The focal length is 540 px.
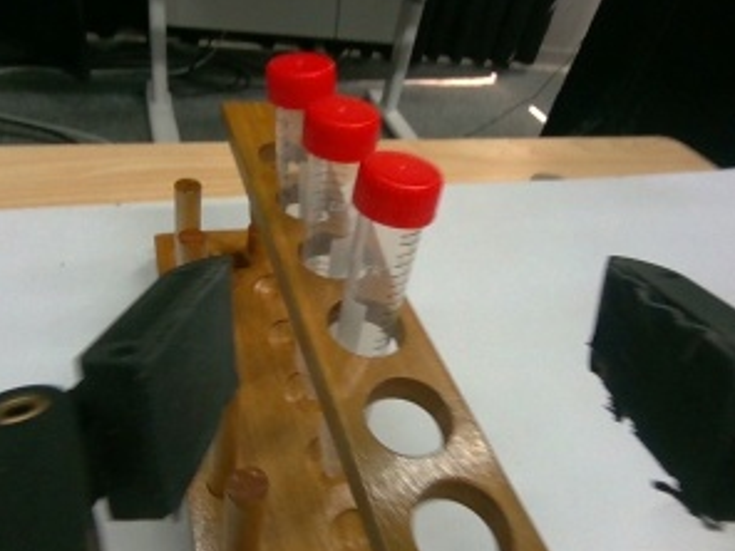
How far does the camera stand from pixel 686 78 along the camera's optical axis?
126.0cm

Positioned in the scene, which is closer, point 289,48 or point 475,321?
point 475,321

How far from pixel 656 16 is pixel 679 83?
0.542 feet

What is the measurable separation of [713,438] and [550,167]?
0.46 meters

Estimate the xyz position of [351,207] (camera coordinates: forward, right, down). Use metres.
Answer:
(0.157, -0.005, -0.020)

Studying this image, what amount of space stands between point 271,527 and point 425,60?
7.839ft

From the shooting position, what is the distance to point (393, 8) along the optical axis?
5.404 ft

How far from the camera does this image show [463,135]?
190.7cm

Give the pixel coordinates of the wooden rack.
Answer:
[386,410]

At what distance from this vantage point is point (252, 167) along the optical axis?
202 millimetres

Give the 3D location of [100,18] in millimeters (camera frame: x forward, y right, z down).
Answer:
(1817, -909, -875)

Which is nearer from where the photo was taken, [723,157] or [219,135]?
[723,157]

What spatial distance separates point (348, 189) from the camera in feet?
0.50

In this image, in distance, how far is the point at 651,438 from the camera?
0.08m

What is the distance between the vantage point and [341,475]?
0.635ft

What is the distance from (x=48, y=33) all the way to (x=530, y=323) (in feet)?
5.03

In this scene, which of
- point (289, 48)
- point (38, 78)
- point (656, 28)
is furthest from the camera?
point (289, 48)

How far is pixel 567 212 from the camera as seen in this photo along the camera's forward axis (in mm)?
401
